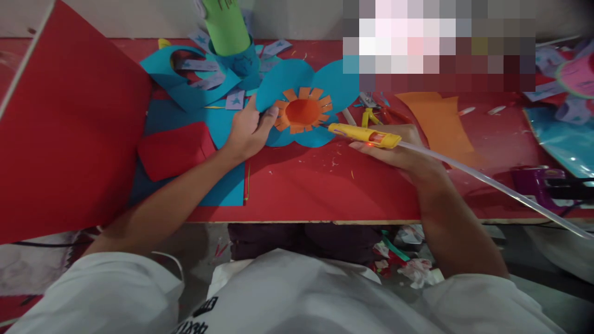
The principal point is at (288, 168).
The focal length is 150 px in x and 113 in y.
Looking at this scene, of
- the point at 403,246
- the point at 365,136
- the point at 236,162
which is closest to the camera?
the point at 365,136

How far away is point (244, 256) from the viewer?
379 mm

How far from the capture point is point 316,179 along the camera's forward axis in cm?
28.7

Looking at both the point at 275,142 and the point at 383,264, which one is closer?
the point at 275,142

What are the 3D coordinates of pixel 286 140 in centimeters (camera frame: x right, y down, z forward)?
(-0.3, -7.2, 28.6)

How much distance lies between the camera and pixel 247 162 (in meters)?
0.29

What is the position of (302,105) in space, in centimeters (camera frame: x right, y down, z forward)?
(2.7, -15.5, 27.3)

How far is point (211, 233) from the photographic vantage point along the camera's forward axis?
952 mm

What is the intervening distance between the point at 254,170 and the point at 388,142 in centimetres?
22.6

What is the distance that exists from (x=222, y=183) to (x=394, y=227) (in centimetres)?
76.5

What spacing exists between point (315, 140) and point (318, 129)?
3.0cm

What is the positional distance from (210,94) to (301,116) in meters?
0.22

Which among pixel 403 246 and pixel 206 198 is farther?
pixel 403 246

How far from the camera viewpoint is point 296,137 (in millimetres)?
284

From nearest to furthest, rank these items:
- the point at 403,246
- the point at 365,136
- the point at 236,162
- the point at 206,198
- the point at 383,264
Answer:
the point at 365,136
the point at 236,162
the point at 206,198
the point at 403,246
the point at 383,264

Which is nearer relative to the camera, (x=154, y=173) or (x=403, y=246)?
(x=154, y=173)

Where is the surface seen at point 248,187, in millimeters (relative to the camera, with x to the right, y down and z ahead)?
(-76, 48, 283)

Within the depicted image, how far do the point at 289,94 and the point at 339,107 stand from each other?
0.09 meters

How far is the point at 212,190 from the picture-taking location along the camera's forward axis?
27.7cm

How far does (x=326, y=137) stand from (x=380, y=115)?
0.479 ft

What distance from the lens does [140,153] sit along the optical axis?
287mm

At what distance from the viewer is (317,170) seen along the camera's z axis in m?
0.29

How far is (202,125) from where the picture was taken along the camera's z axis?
307 millimetres
